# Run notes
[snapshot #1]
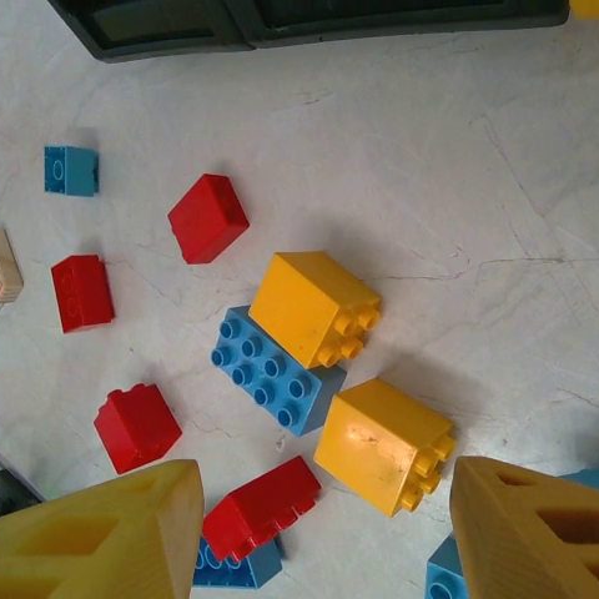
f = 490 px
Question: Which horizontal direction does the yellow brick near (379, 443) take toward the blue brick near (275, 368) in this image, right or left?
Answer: left

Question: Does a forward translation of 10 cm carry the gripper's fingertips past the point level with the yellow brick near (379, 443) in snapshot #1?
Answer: yep

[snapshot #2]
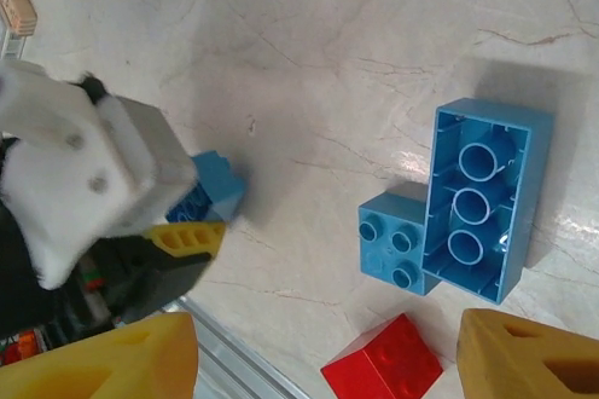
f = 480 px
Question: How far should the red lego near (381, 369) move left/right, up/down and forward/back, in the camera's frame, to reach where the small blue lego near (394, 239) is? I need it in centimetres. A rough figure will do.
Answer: right: 0 / up: 6 / back: 2

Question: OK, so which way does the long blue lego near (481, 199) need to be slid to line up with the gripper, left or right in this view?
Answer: left

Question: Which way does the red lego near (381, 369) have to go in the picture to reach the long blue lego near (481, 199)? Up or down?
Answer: up

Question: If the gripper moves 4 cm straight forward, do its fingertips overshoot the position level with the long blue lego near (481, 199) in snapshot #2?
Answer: nope

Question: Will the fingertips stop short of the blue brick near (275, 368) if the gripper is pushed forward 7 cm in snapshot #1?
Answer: yep

